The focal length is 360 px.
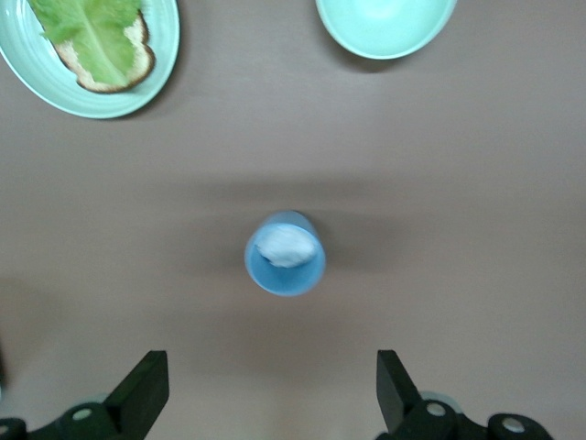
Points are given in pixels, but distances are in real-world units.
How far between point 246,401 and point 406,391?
0.497 m

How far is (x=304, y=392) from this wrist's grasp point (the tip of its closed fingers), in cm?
42.6

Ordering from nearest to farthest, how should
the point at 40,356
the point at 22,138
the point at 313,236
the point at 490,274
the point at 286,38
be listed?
the point at 313,236 < the point at 286,38 < the point at 22,138 < the point at 490,274 < the point at 40,356

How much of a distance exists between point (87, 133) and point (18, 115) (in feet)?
0.265

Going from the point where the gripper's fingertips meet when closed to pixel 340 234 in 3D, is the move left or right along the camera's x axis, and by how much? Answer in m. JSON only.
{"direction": "right", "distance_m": 0.068}

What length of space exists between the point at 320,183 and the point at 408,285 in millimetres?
188

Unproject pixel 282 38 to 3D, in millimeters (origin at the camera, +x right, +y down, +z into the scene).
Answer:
(-15, -208, 396)

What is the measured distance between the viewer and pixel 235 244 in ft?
1.541

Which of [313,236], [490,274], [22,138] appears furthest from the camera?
[490,274]

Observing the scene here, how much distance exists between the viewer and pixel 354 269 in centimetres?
48.1

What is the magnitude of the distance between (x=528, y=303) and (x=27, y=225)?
691 millimetres

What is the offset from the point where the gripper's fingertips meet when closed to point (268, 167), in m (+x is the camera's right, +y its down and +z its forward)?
(-0.023, -0.132, 0.275)

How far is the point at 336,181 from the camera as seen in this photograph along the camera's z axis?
1.458ft

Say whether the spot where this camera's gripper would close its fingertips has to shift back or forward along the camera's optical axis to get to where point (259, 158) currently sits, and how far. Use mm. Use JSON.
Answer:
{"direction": "forward", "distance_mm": 272}

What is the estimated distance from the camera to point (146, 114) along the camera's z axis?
1.378 ft

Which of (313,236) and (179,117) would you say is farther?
(179,117)

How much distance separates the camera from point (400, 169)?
1.444 ft

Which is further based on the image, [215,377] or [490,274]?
[215,377]

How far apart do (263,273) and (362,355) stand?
226 mm

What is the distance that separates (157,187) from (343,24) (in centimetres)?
28.9

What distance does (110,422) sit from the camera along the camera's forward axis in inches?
3.95

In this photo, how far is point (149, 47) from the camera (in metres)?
0.392

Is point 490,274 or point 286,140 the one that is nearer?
point 286,140

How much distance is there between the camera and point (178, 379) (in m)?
0.533

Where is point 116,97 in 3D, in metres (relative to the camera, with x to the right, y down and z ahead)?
(-0.205, -0.145, 0.404)

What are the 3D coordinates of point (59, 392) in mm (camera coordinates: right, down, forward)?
(-363, 260, 541)

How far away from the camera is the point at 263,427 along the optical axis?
561 mm
